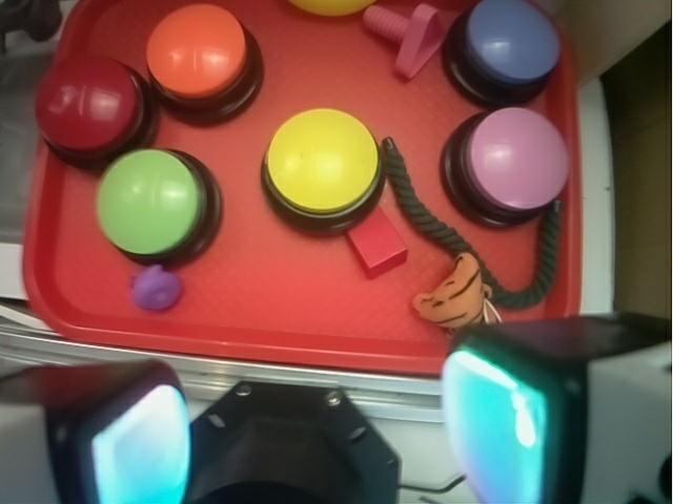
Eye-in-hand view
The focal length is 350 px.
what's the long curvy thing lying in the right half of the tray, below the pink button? dark green rope
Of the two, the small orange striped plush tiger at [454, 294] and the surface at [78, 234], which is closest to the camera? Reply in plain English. The small orange striped plush tiger at [454, 294], it seems.
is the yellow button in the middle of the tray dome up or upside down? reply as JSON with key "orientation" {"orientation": "dome up"}
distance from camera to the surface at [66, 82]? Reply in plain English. Around 22.5 centimeters.
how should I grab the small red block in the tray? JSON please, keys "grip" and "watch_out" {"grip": "come from above and pinch two opposite flat sides", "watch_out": "the yellow button is right next to it, so keep the jaws clear of that"}
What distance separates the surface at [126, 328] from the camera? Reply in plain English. Approximately 24.4 centimeters.
